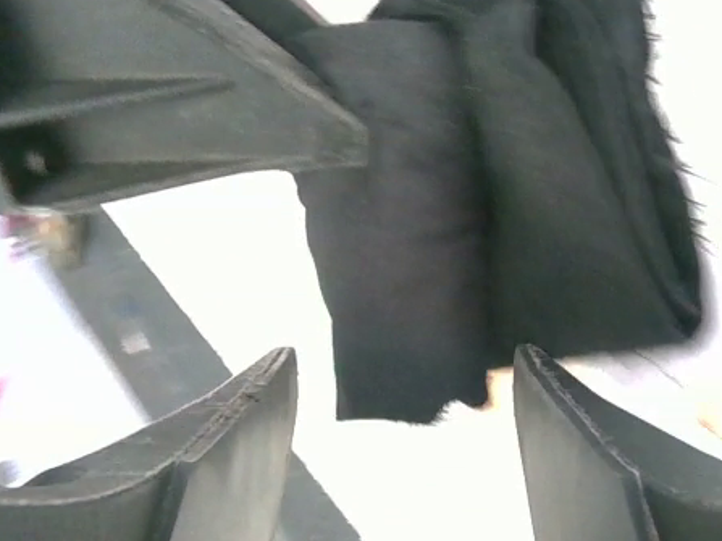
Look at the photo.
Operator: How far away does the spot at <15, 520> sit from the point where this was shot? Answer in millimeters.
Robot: Around 47mm.
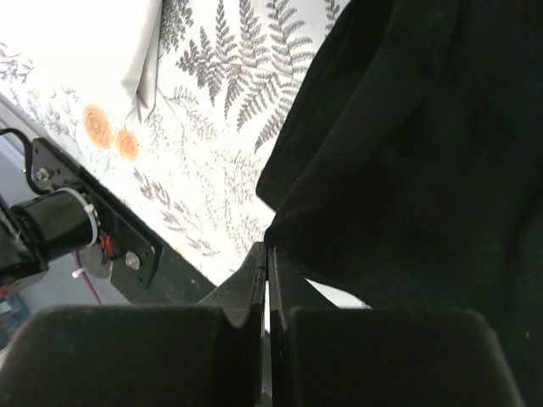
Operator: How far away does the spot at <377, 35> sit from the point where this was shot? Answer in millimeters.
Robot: Around 158mm.
